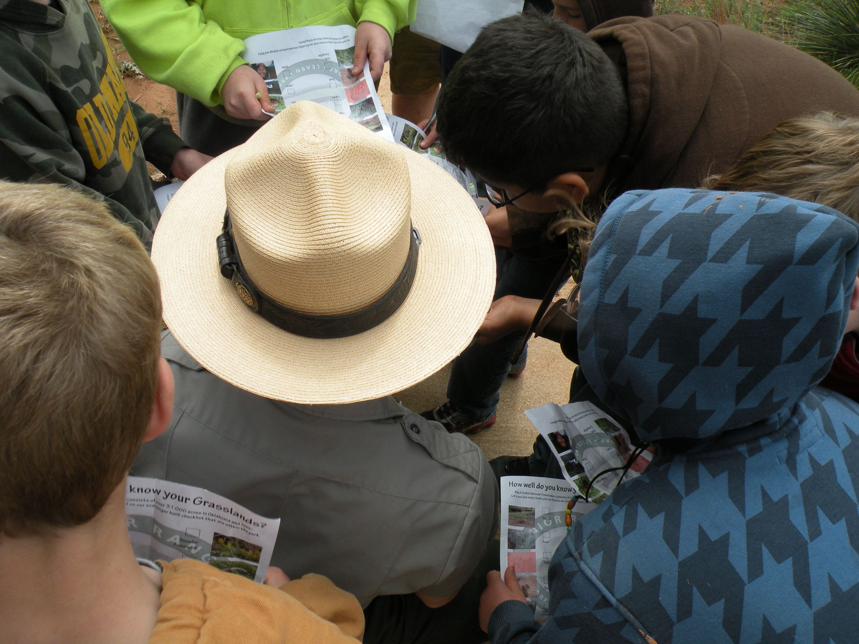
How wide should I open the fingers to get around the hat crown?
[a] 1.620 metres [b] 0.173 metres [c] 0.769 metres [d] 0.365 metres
[b] 0.173 metres
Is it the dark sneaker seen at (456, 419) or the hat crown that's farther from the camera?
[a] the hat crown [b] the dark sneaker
[b] the dark sneaker
